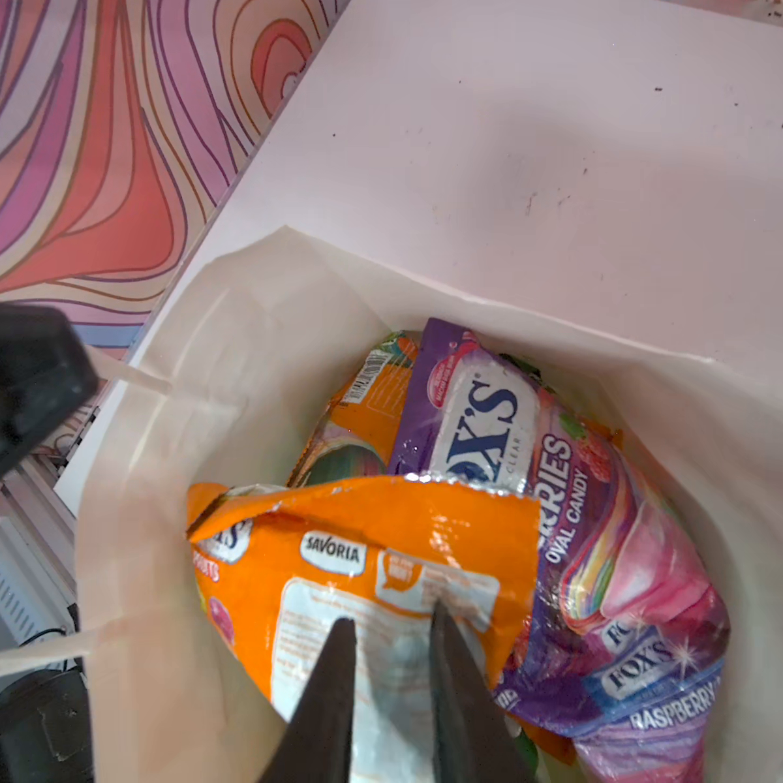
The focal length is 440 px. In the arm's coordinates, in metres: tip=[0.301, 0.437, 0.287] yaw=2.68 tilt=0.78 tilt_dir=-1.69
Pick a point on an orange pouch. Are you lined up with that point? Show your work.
Orange pouch: at (360, 529)
Spot straight below the gripper: (389, 632)
Error right in the picture ~ -0.008 m
Error up in the picture ~ 0.021 m
Picture right, in the arm's axes = (cos(yaw), sin(yaw)) = (cos(2.68), sin(2.68)) = (-0.895, 0.445)
Picture up, in the arm's axes = (-sin(yaw), cos(yaw)) = (-0.445, -0.895)
Move = error right * picture right + error up * picture up = -0.008 * (-0.895, 0.445) + 0.021 * (-0.445, -0.895) = (-0.002, -0.022) m
Goal = tip + move = (0.301, 0.437) + (-0.002, -0.022) = (0.299, 0.415) m
Length of the move = sqrt((-0.002)**2 + (-0.022)**2) = 0.022 m
Lined up (within 0.02 m)? 0.022 >= 0.02, so no
